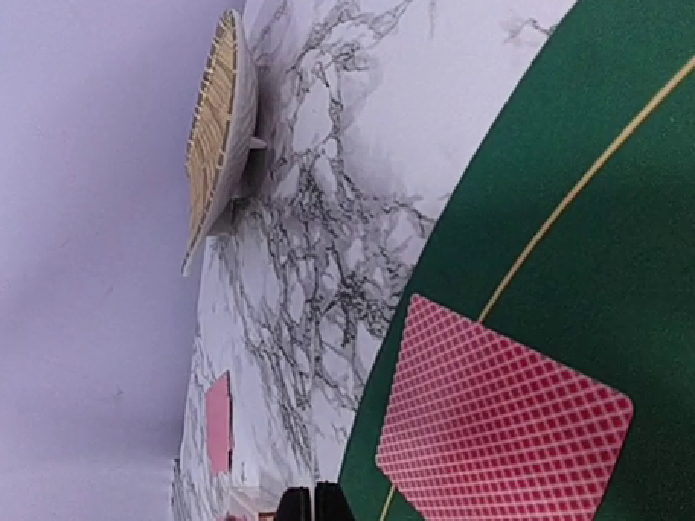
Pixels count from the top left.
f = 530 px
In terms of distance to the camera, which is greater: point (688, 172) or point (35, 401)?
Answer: The farther one is point (35, 401).
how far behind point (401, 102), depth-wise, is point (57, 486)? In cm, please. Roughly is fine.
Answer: Point (57, 486) is 40 cm farther back.
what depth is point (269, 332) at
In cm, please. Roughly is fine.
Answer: About 31 cm from the camera.
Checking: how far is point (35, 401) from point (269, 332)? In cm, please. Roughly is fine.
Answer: Just about 43 cm.
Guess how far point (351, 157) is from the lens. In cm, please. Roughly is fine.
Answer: Close to 23 cm.
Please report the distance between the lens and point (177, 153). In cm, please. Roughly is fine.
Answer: Maybe 53 cm.
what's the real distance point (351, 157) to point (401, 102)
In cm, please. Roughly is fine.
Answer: About 4 cm, straight-line.
